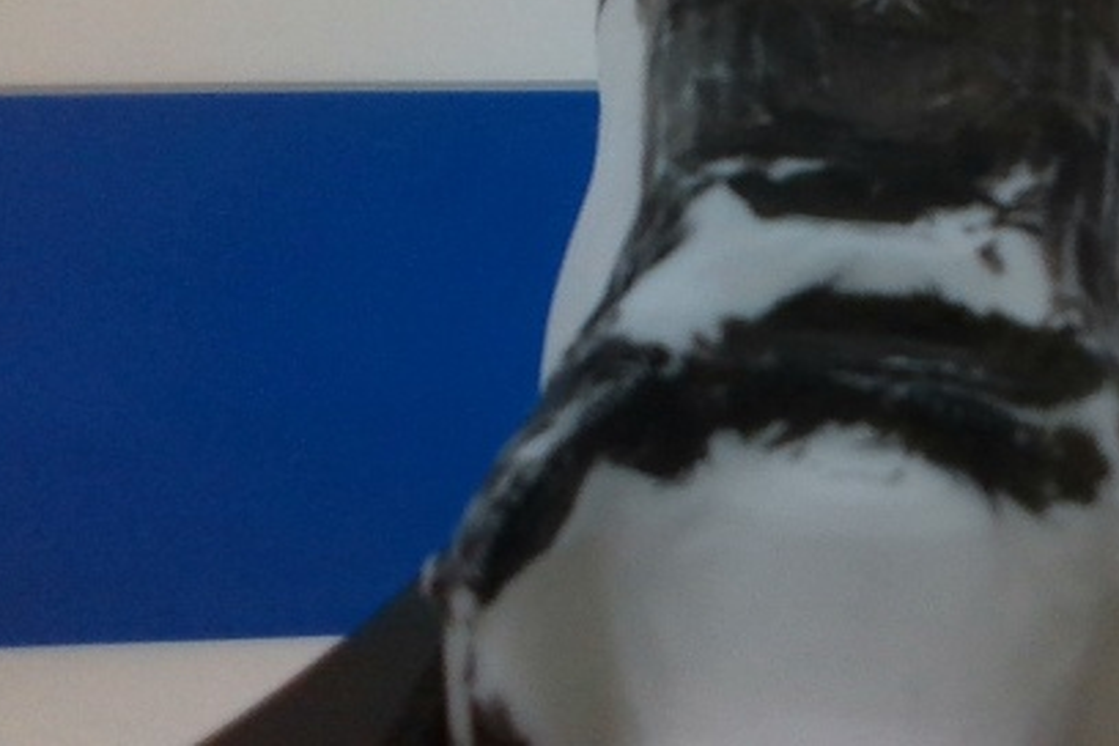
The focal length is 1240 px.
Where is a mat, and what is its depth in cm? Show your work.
Location: (198, 366)
Opposite edges: (231, 94), (231, 637)
Size in pixels = 637 - 94 = 543 px
Physical size ≈ 10.1 cm
Distance = focal length × physical size / size in pixels = 1240 × 10.1 / 543 = 23.1 cm
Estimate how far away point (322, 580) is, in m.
0.23
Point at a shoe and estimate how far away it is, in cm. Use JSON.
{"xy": [873, 305], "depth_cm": 8.5}
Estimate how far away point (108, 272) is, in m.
0.23
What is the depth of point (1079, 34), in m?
0.19
